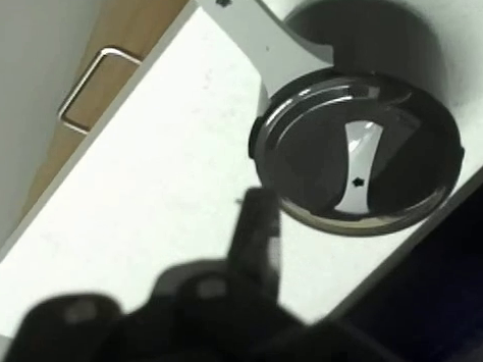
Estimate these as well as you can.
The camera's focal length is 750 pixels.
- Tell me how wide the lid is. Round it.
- 12 cm
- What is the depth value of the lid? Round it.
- 39 cm
